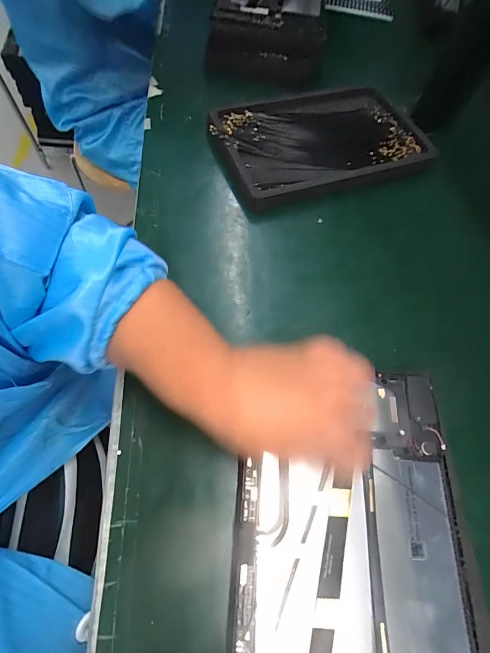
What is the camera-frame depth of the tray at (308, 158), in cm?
42.8
